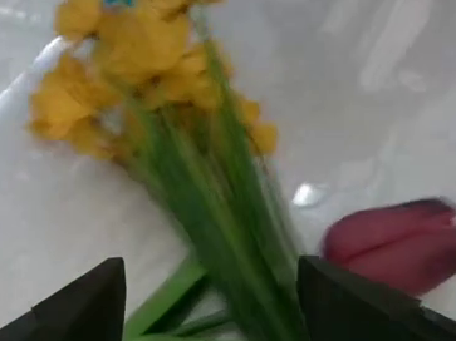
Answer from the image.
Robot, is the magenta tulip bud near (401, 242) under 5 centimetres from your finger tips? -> no
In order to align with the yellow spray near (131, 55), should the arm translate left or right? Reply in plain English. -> Aligning the TCP with the yellow spray near (131, 55) requires a shift to the left.
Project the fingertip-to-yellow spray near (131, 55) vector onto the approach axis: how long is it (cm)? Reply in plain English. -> Moving straight along its axis, the tool tip reaches the level of the yellow spray near (131, 55) after 8 centimetres.
